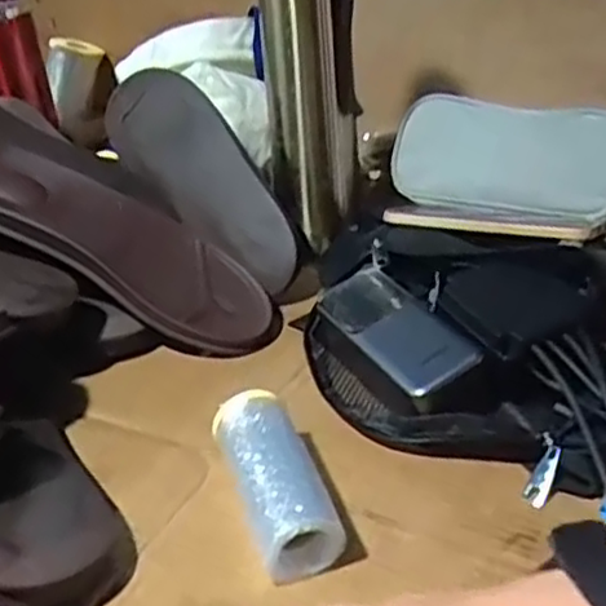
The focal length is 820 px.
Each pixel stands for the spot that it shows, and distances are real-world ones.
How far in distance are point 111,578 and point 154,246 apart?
27.6 cm

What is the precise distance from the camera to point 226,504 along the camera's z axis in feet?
1.53

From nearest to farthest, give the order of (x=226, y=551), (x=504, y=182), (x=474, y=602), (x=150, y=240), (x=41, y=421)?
(x=474, y=602), (x=226, y=551), (x=41, y=421), (x=150, y=240), (x=504, y=182)

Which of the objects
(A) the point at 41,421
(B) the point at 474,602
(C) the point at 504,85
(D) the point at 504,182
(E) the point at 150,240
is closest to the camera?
(B) the point at 474,602

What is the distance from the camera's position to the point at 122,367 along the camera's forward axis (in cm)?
60.9

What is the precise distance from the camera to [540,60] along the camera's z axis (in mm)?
803

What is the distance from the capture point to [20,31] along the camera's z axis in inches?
34.13

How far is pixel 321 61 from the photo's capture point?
67.3cm

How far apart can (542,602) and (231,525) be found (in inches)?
8.07

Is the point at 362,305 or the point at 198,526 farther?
the point at 362,305

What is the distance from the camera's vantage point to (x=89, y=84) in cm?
101.1

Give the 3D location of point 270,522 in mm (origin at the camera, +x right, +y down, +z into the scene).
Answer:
(-16, 109, 414)

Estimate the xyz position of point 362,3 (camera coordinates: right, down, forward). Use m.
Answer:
(0.061, -0.308, 0.827)

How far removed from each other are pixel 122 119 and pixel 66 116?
12.48 inches

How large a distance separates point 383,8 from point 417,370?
459 mm

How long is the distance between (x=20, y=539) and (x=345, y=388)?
24.3 centimetres

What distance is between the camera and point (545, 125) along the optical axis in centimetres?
69.0

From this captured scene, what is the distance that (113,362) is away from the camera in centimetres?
61.7

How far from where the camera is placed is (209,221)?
676mm

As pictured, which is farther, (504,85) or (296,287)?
(504,85)

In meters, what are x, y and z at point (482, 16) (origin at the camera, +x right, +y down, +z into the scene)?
(0.169, -0.270, 0.757)

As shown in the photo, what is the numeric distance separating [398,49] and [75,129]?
0.42 metres

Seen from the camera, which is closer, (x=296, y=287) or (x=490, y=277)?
(x=490, y=277)
